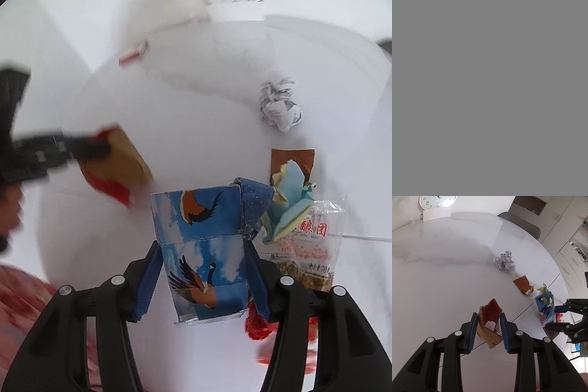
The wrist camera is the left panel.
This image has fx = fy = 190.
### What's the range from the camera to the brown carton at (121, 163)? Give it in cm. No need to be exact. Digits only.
19

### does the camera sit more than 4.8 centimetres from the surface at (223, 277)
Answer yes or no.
Yes

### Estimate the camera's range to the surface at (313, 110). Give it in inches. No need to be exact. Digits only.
8

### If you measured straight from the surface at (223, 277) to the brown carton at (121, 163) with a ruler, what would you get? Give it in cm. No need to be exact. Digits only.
15

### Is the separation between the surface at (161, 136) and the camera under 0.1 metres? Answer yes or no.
No

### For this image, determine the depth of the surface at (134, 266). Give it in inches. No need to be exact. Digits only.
3

